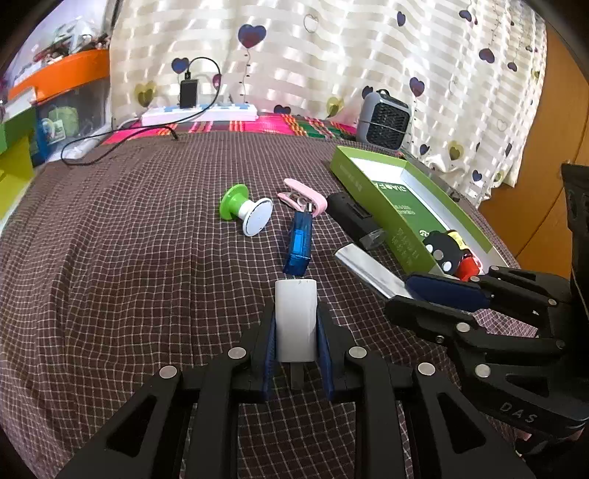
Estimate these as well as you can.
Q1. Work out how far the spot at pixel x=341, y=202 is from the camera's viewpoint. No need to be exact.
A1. About 8in.

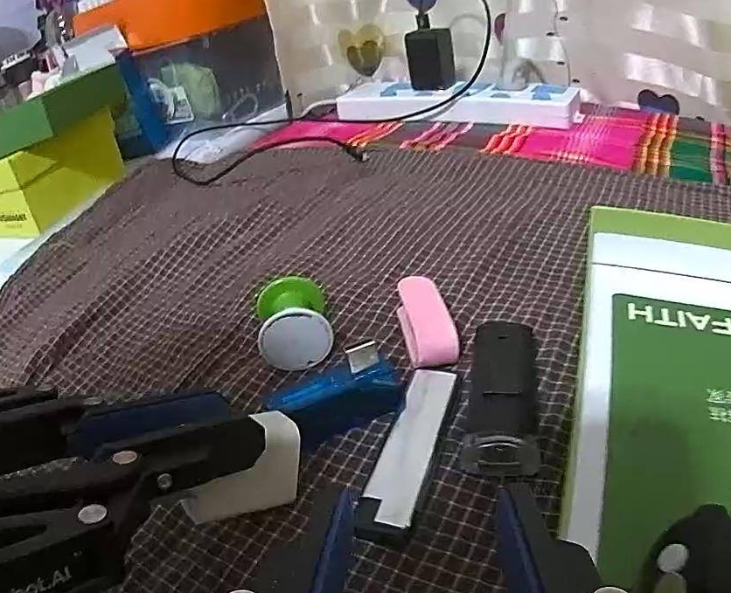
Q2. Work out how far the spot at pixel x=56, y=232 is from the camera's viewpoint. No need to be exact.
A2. About 19in.

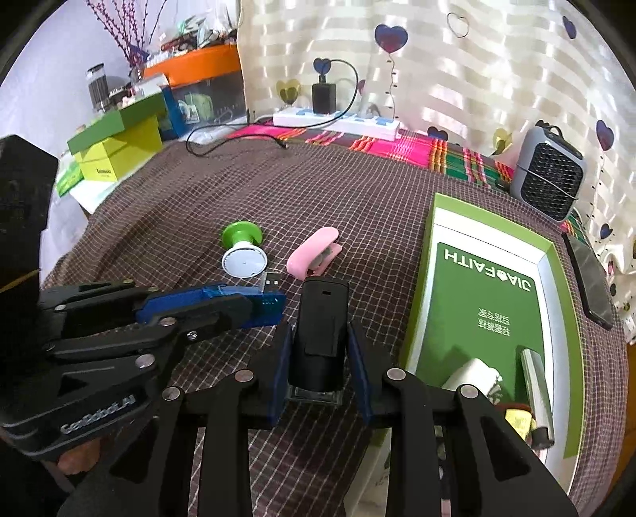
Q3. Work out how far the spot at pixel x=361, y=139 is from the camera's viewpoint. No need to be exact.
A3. About 15in.

